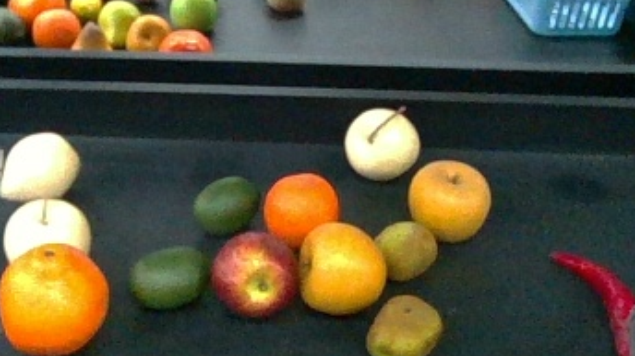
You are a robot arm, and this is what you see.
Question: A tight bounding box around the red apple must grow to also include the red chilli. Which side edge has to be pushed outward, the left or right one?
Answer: Right.

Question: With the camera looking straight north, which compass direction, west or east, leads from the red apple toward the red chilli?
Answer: East.

